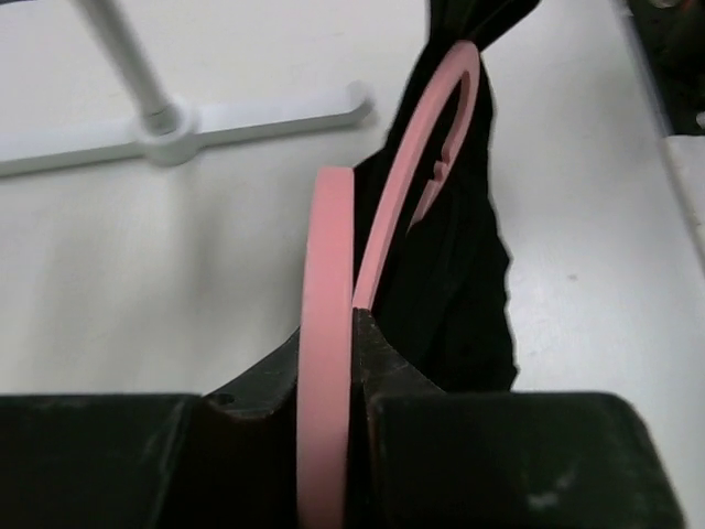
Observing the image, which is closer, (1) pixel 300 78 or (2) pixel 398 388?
(2) pixel 398 388

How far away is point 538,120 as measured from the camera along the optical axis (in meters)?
0.415

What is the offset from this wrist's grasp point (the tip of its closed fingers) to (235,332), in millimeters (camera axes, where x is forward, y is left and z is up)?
(178, 86, -31)

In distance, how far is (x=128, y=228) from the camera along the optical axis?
0.358 meters

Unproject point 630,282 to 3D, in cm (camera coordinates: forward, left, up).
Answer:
(35.2, -22.7, -1.0)

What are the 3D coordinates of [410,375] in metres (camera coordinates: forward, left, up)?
(0.087, -0.011, -0.021)

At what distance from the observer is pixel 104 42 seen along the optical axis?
282mm

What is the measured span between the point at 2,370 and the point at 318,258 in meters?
0.340

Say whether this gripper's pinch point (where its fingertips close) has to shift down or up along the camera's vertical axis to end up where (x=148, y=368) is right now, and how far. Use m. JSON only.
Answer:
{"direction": "down", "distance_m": 0.056}

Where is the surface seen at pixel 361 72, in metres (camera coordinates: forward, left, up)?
(0.432, -0.006, 0.200)

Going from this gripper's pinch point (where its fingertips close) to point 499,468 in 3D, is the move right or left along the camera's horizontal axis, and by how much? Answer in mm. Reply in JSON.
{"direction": "right", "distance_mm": 16}

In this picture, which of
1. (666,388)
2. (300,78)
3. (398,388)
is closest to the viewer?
(398,388)

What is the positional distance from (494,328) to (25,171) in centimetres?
41.6

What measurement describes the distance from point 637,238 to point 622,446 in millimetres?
405

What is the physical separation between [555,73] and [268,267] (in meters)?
0.353

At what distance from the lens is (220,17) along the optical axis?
458mm

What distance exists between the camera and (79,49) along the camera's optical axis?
435mm

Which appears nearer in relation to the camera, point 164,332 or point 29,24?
point 164,332

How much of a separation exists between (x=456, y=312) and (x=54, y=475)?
0.295m

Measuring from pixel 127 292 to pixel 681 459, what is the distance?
42.7 centimetres

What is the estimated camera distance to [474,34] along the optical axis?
26.4cm

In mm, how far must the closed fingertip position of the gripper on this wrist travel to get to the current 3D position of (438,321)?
159

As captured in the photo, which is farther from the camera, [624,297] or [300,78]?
[300,78]

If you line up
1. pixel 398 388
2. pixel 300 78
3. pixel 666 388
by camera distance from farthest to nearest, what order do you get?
pixel 300 78
pixel 666 388
pixel 398 388

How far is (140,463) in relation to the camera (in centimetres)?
3.1

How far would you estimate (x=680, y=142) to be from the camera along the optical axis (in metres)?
0.403

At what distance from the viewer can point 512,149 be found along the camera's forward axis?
401 mm
